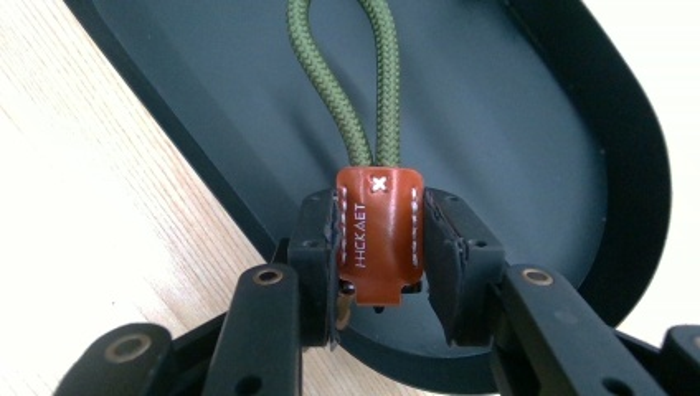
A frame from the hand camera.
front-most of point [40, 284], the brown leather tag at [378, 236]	The brown leather tag at [378, 236].
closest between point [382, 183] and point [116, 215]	Point [382, 183].
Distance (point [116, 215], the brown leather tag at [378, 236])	12.3 cm.
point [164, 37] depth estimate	15.7 cm.
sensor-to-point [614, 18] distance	16.9 cm.
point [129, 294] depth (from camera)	15.2 cm.
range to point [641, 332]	16.5 cm.
